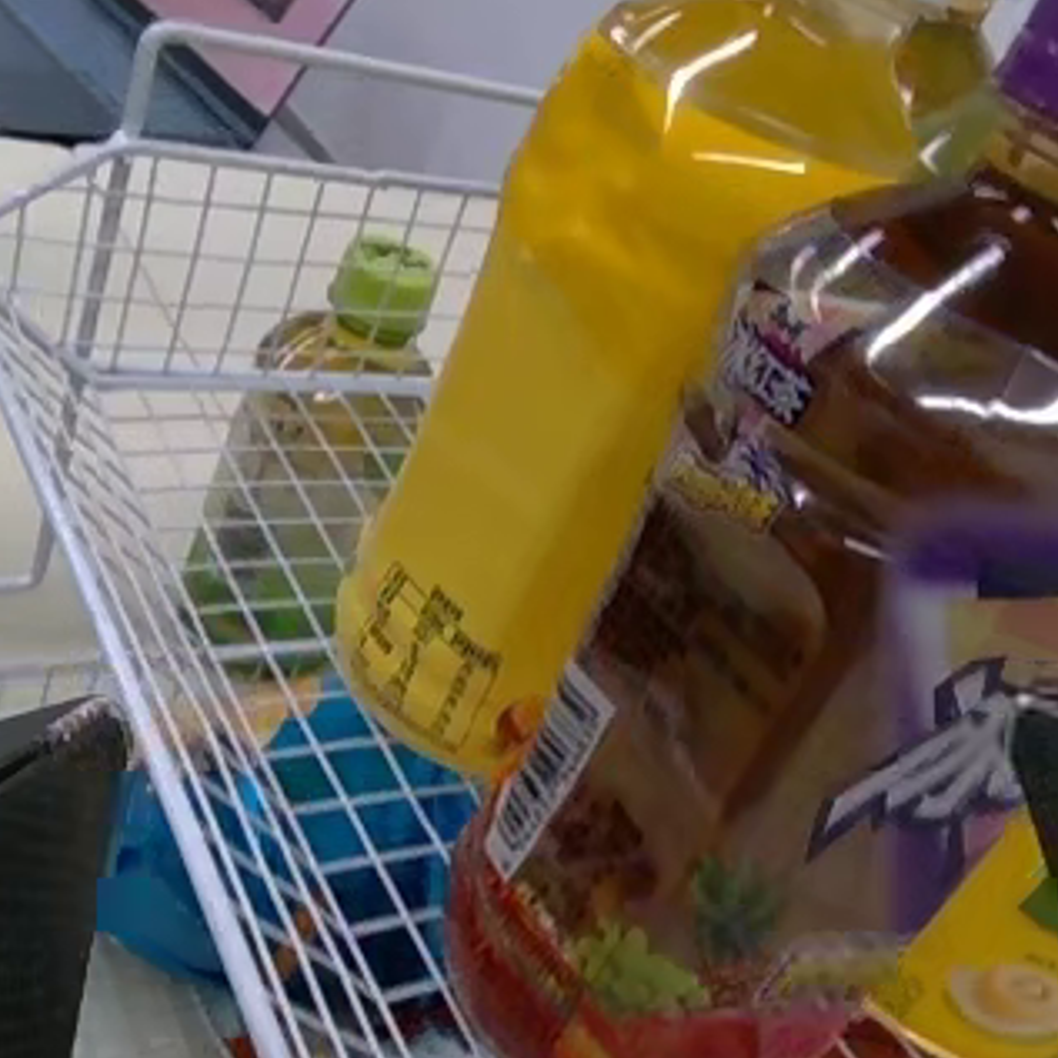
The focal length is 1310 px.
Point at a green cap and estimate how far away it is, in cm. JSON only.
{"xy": [385, 278], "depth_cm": 36.4}
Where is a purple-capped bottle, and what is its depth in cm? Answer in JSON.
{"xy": [949, 478], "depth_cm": 12.5}
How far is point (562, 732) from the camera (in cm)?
16.8
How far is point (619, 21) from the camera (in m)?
0.18
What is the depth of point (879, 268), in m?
0.13
